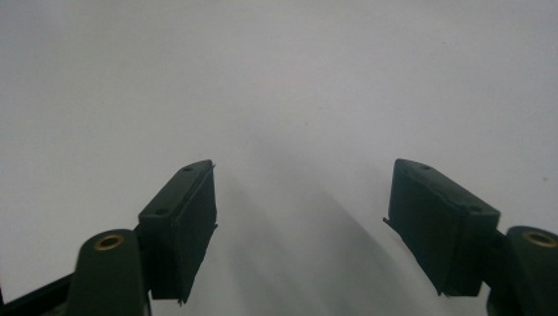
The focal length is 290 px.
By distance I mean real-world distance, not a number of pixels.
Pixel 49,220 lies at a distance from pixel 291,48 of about 156mm.
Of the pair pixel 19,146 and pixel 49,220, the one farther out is pixel 19,146.
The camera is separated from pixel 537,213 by 121mm.
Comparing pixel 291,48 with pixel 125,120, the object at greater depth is pixel 291,48.
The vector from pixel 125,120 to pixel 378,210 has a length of 134mm.
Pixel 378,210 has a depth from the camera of 122mm.
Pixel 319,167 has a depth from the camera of 134mm.
